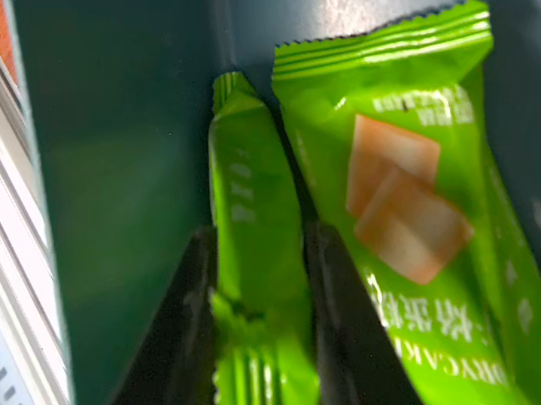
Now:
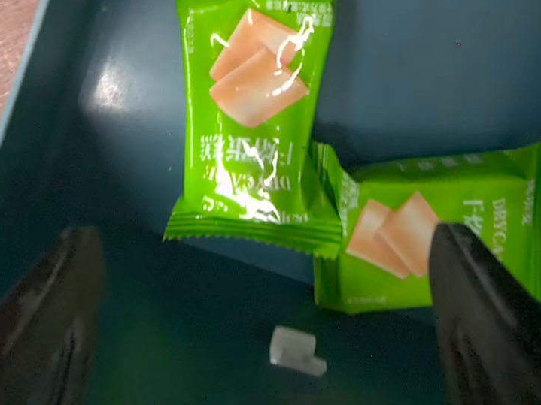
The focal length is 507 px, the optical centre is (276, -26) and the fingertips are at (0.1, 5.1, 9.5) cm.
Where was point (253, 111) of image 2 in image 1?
[416, 259]
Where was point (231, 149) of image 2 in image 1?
[409, 314]
